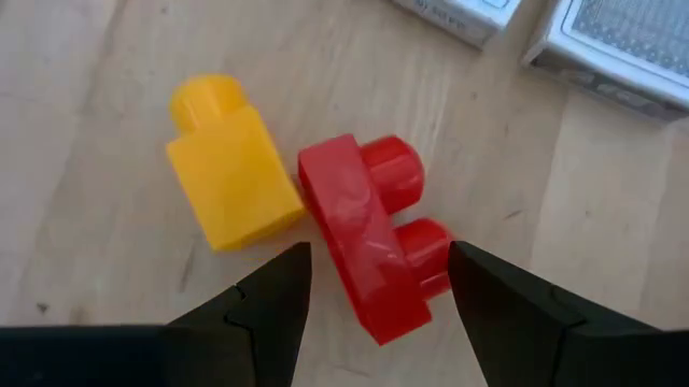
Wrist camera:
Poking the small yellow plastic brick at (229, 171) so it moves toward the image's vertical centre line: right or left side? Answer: left
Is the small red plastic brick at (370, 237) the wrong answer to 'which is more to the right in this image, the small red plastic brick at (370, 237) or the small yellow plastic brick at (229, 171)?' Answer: no
